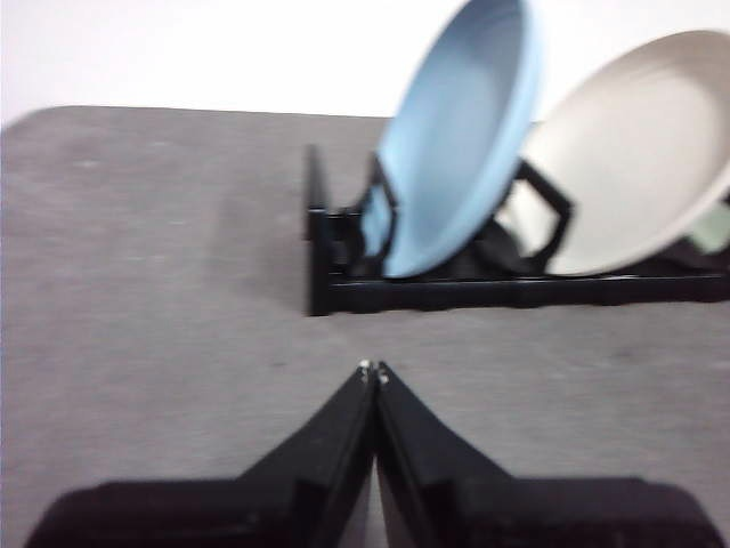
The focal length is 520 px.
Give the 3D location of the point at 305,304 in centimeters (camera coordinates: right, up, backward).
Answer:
(-4.6, -2.0, -35.2)

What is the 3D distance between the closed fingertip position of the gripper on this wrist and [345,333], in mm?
198

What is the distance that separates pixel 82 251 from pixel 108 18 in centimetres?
39.6

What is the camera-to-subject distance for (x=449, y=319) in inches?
13.82

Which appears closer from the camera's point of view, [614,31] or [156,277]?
[156,277]

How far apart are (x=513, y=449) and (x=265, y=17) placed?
0.605m

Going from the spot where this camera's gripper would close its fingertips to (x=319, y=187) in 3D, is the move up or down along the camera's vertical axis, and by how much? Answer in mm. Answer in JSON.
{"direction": "up", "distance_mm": 83}

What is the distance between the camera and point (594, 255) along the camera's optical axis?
1.185 ft

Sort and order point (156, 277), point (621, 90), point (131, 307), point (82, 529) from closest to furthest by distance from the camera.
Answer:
point (82, 529), point (131, 307), point (156, 277), point (621, 90)

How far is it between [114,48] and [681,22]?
764 mm

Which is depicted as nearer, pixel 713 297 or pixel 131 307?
pixel 131 307

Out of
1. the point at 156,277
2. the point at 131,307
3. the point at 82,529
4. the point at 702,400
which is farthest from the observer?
the point at 156,277

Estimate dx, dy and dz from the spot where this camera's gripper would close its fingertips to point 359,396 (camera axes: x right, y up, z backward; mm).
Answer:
(-3, 1, 24)

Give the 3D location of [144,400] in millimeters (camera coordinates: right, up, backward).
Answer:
(-119, -65, -270)

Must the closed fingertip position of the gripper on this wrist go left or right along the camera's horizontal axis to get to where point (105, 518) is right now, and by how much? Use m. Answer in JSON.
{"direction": "left", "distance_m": 0.027}

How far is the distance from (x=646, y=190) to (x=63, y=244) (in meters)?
0.423

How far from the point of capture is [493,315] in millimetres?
359

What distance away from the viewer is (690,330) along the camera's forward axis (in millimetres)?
358

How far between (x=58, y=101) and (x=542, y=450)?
708 millimetres

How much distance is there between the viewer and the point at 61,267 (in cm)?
36.5

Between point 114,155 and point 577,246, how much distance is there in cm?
46.1

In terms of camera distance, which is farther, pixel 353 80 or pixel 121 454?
pixel 353 80

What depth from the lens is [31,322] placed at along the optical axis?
315 mm

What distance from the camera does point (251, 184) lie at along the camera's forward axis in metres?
0.510

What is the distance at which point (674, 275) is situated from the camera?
0.388 m

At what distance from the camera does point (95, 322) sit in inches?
12.56

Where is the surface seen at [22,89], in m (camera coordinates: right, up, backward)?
(-0.443, 0.234, -0.654)
